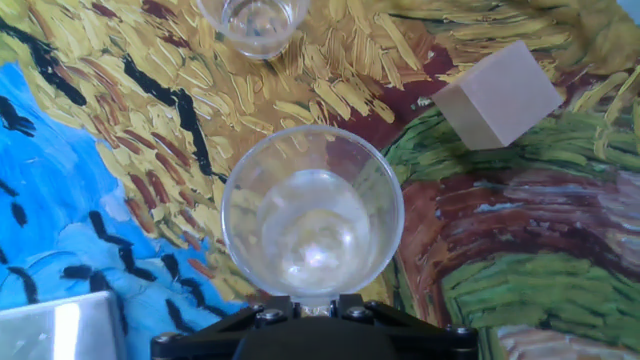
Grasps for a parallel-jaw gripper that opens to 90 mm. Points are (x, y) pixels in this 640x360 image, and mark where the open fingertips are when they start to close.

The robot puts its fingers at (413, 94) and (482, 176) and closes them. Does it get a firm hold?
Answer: No

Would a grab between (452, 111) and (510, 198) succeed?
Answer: No

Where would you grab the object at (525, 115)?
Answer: [[469, 50], [531, 135]]

